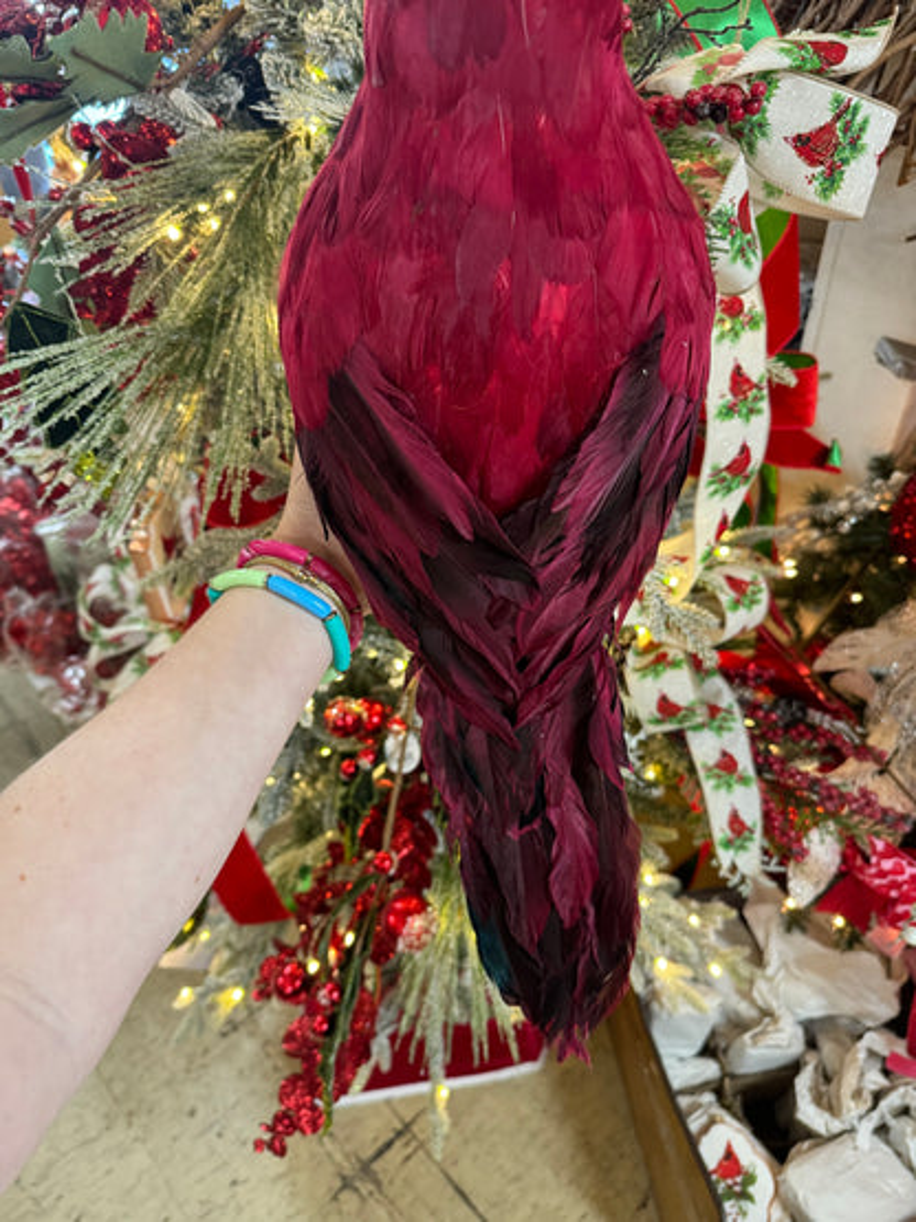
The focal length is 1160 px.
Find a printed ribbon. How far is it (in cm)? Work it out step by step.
Position in the image: (740, 399)
Opposite edges: (721, 862), (793, 36)
Size in the image = √((793 − 721)² + (862 − 36)²) = 829 px
True size ≈ 46.5 cm
Distance from the camera = focal length × true size / size in the image = 1160 × 46.5 / 829 = 65.1 cm
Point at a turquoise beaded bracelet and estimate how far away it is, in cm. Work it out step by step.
Position in the image: (291, 597)
Opposite edges: (219, 573), (349, 639)
Size in the image = √((349 − 219)² + (639 − 573)²) = 146 px
True size ≈ 6.8 cm
Distance from the camera = focal length × true size / size in the image = 1160 × 6.8 / 146 = 54.0 cm
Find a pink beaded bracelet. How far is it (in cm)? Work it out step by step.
Position in the image: (315, 571)
Opposite edges: (252, 540), (362, 613)
Size in the image = √((362 − 252)² + (613 − 540)²) = 132 px
True size ≈ 6.3 cm
Distance from the camera = focal length × true size / size in the image = 1160 × 6.3 / 132 = 55.4 cm
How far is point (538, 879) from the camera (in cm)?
58.0
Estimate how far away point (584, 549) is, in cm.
46.4
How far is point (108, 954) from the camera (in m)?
0.441
